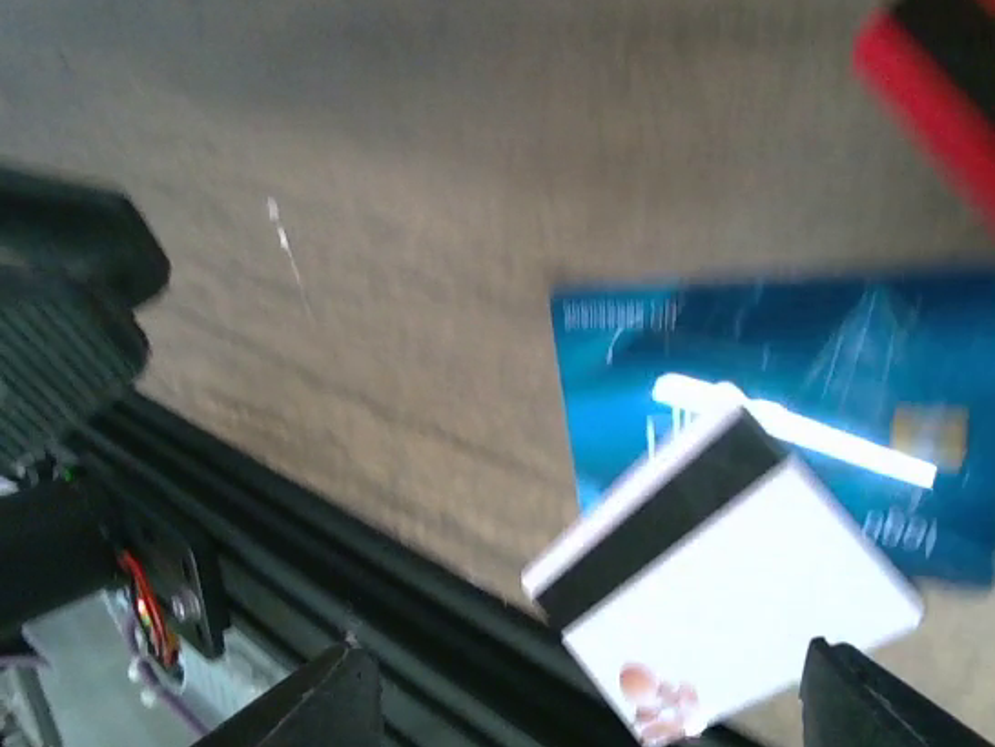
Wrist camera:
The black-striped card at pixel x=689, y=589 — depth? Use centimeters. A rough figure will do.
Its depth is about 15 cm.
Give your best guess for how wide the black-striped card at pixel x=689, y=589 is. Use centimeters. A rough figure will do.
Around 5 cm across.
